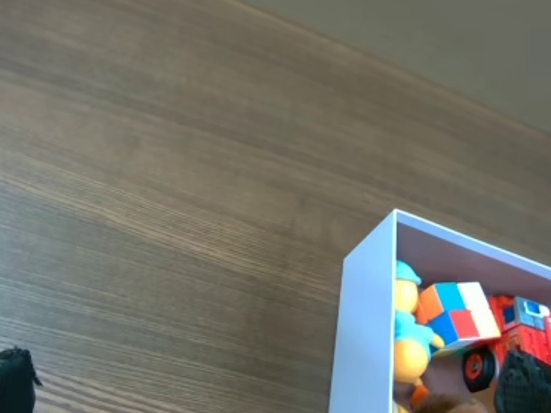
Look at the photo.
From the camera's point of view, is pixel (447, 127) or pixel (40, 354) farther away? Pixel (447, 127) is farther.
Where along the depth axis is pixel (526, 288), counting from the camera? I'd estimate 43.4cm.
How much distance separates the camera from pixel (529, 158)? The depth is 65.6cm.
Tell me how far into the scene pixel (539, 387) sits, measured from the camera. I'd estimate 8.2cm.
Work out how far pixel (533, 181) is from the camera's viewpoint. Maybe 62.9cm.
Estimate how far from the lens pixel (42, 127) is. Close to 42.1cm.
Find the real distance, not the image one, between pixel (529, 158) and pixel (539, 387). Around 65.6cm.
